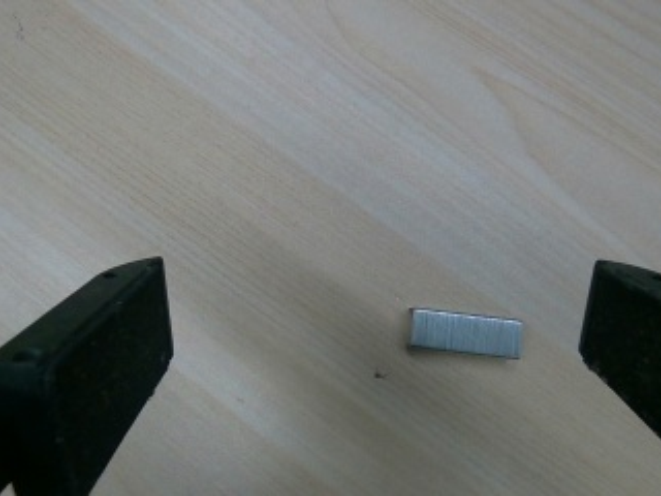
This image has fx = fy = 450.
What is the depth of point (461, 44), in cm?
16.8
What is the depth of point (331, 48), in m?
0.17
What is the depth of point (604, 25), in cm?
17.0
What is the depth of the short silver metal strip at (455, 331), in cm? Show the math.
True span: about 3.6 cm
Opposite edges: (410, 327), (521, 339)
Span in pixels = sqrt((521 - 410)^2 + (339 - 327)^2) = 112 px
Distance = focal length * true span / span in pixels = 450 * 3.6 / 112 = 14.5 cm
